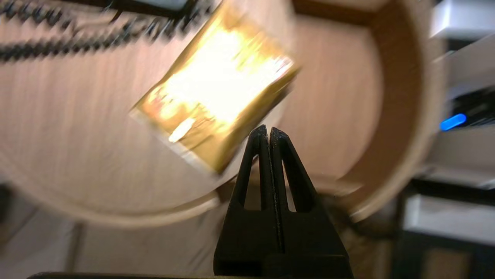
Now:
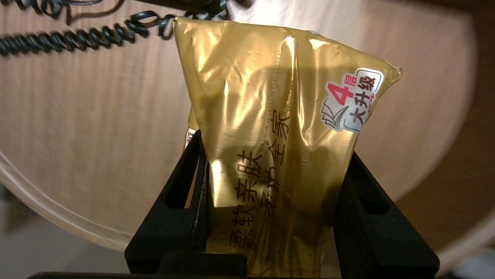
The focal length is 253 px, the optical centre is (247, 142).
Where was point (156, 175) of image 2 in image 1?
[144, 152]
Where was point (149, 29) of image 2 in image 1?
[140, 32]
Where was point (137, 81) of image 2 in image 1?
[128, 74]
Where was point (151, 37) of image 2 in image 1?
[141, 38]
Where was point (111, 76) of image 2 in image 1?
[106, 72]
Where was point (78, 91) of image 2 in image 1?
[77, 86]
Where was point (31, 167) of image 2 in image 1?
[27, 157]
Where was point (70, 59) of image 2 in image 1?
[72, 60]
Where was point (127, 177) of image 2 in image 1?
[118, 157]
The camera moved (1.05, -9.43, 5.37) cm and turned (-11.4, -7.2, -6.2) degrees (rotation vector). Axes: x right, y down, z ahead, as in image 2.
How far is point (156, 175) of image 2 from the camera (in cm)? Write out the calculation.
Same point in image 1: (144, 152)
Lens distortion: small
Without the rotation = (144, 152) rotated by (11.4, 7.2, 6.2) degrees = (180, 93)
Parallax in y = 93 − 175 = -82 px
Pixels from centre = 93 − 142 = -49 px
Depth = (focal length × move down − pixels from centre × move ahead) / parallax = (253 × (-9.43) − (-49) × 5.37) / (-82) = (-2385.79 − (-263.13)) / (-82) = -2122.66 / (-82) = 25.9 cm
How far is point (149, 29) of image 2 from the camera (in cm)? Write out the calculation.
Same point in image 1: (140, 32)
Lens distortion: small
Without the rotation = (140, 32) rotated by (11.4, 7.2, 6.2) degrees = (182, -38)
Parallax in y = -38 − 29 = -67 px
Pixels from centre = -38 − 142 = -180 px
Depth = (focal length × move down − pixels from centre × move ahead) / parallax = (253 × (-9.43) − (-180) × 5.37) / (-67) = (-2385.79 − (-966.6)) / (-67) = -1419.19 / (-67) = 21.2 cm
